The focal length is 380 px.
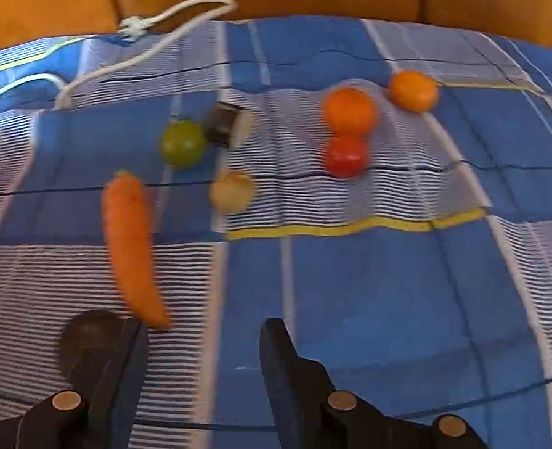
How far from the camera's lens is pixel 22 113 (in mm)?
283

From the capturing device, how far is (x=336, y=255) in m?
0.20

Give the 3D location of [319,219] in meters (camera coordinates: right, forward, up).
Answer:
(0.026, 0.222, 0.003)

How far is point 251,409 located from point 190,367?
3.5 cm

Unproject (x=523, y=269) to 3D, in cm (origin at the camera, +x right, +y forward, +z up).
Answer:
(14.9, 18.9, -2.5)

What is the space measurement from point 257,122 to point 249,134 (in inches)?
0.64

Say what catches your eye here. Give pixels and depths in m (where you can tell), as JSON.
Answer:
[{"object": "dark avocado", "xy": [89, 343]}, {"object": "carrot", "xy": [130, 247], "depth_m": 0.188}, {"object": "red tomato", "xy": [345, 156], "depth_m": 0.233}, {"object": "green fruit", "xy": [182, 144], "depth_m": 0.240}, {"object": "pale small fruit", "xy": [231, 192], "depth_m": 0.217}]

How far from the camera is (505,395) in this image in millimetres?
142

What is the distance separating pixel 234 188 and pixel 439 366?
5.78 inches

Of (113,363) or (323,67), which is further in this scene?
(323,67)

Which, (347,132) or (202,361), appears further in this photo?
(347,132)

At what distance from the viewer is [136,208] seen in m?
0.20

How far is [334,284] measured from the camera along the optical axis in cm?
19.3

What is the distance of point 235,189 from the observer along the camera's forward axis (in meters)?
0.22

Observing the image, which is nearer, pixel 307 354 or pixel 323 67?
pixel 307 354

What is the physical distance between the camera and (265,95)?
306 mm

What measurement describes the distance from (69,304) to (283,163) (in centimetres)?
16.3

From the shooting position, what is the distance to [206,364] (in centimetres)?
16.5
